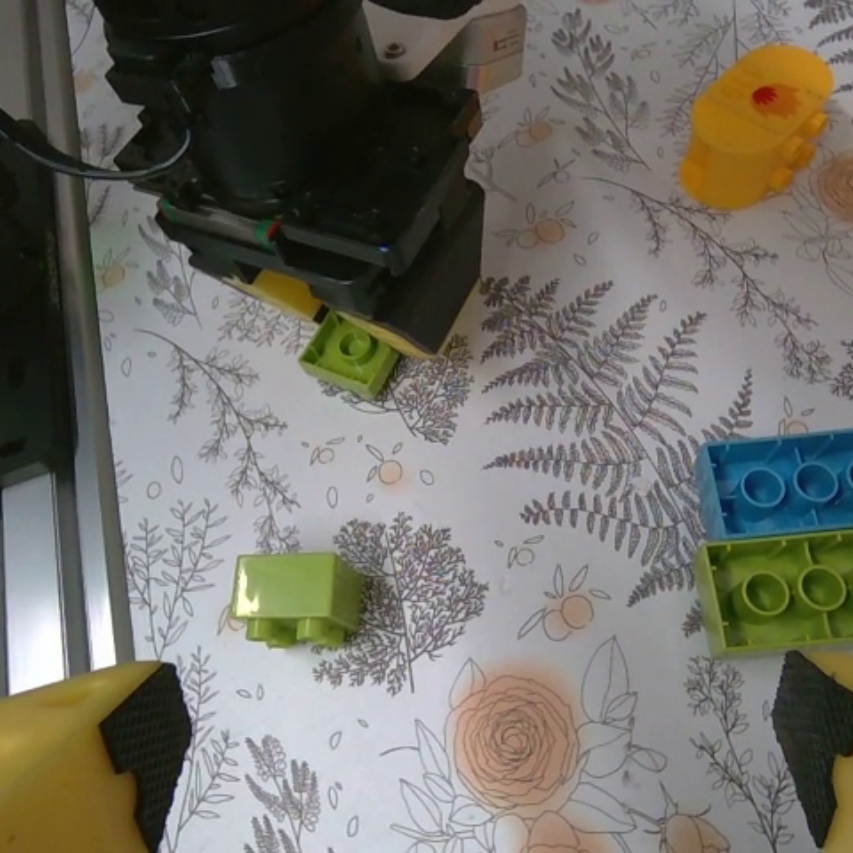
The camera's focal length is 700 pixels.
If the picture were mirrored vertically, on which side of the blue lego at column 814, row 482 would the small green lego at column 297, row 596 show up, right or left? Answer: Left
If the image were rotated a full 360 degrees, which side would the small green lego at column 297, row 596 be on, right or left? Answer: Left
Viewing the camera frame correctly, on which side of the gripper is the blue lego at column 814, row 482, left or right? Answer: Right
